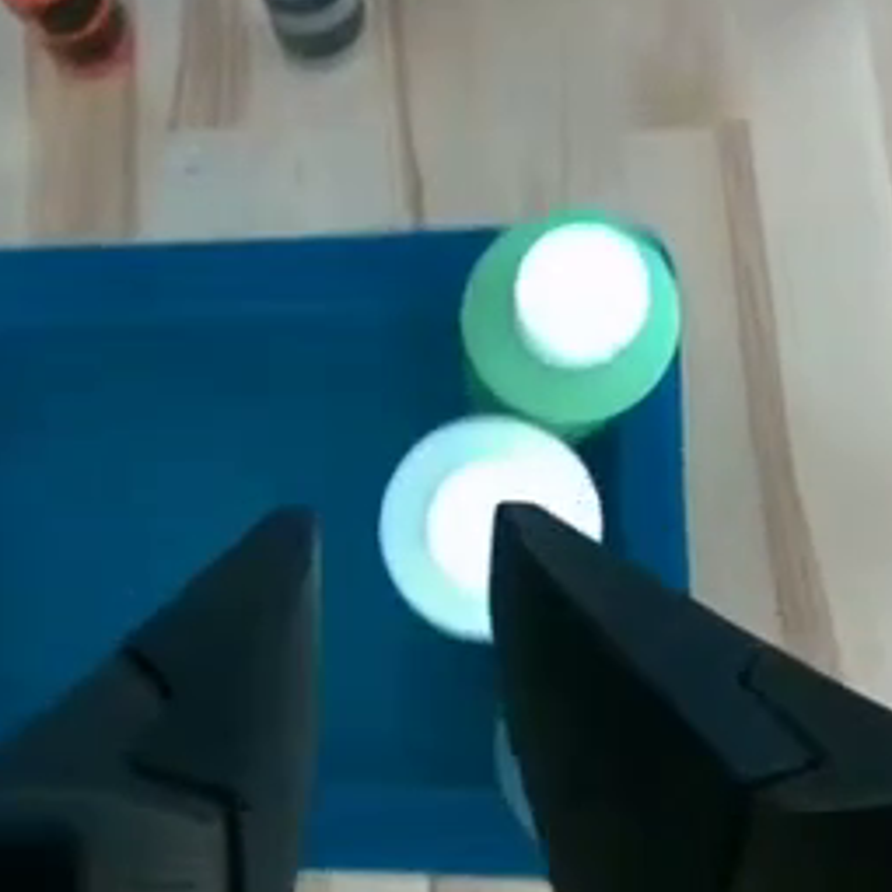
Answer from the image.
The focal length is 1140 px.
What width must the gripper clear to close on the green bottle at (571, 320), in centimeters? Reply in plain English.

Close to 4.9 centimetres.

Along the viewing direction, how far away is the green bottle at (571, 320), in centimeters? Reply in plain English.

About 23.3 centimetres.

